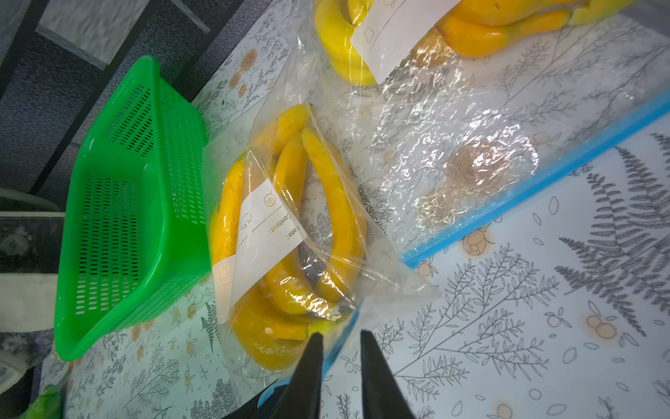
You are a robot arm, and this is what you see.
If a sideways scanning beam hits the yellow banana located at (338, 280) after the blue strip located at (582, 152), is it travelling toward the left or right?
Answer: left
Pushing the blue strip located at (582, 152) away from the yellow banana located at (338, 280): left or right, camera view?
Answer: right
